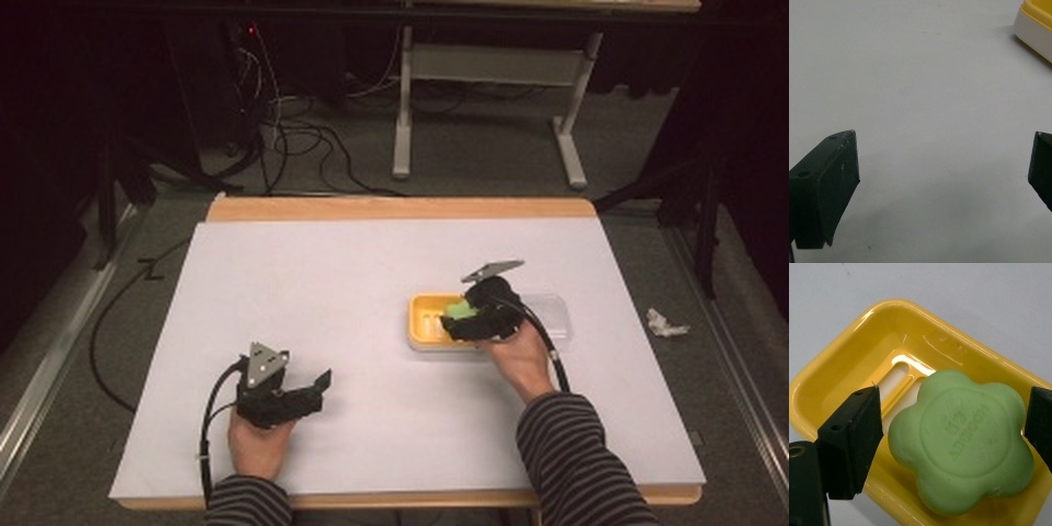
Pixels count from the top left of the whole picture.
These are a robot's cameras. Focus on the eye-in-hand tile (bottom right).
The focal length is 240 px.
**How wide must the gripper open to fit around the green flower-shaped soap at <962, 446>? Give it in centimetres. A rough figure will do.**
5

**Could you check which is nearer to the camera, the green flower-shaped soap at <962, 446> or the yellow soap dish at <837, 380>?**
green flower-shaped soap

